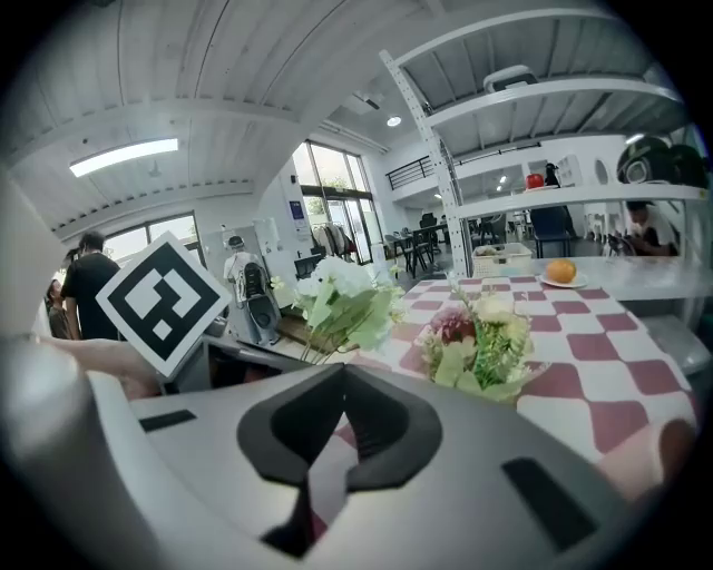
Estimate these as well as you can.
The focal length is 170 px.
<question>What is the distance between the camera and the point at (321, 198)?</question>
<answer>421.2 centimetres.</answer>
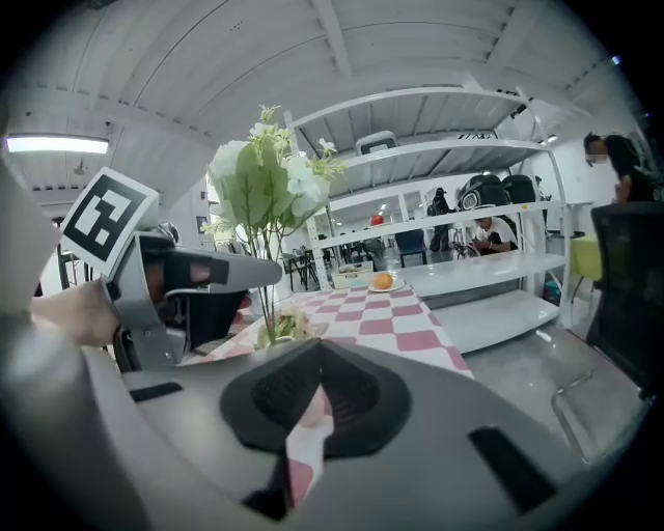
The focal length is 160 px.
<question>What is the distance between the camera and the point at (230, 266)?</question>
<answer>11.3 centimetres.</answer>
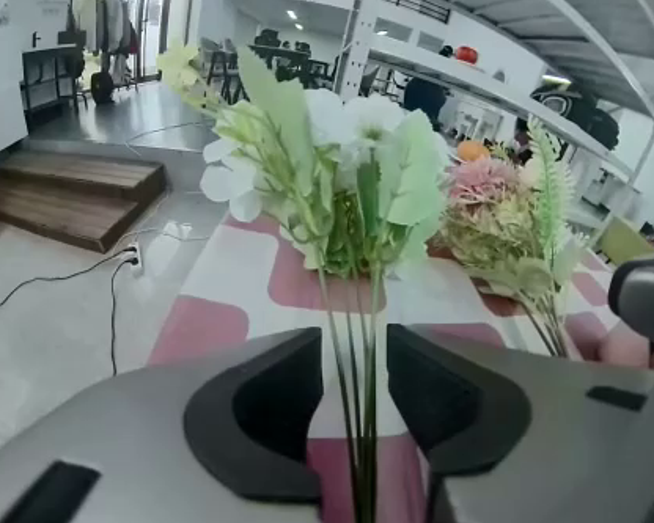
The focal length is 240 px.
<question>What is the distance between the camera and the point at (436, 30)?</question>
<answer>360.6 centimetres.</answer>
